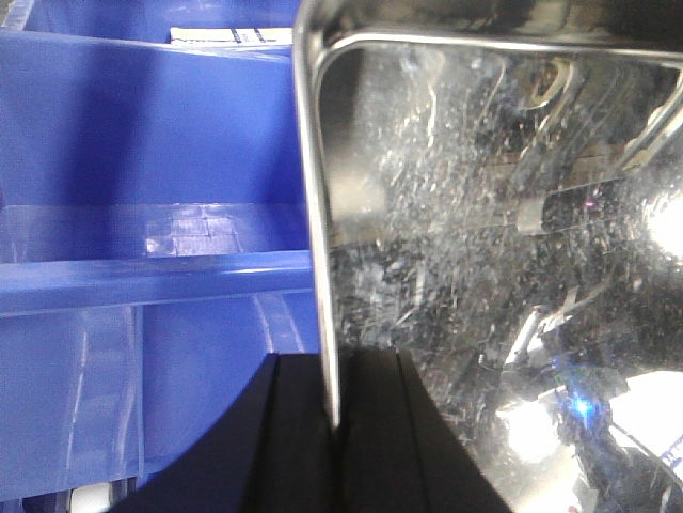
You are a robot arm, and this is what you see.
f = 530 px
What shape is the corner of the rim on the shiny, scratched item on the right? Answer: The corner of the rim is rounded.
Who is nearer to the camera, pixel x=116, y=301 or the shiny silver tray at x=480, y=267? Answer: The shiny silver tray at x=480, y=267.
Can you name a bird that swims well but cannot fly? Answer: A penguin
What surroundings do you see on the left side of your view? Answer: The left side is filled with smooth blue surfaces that have ledges and ridges.
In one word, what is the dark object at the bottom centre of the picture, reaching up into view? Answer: Gripper
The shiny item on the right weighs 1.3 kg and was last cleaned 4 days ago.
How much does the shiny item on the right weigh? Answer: The shiny item on the right weighs 1.3 kg.
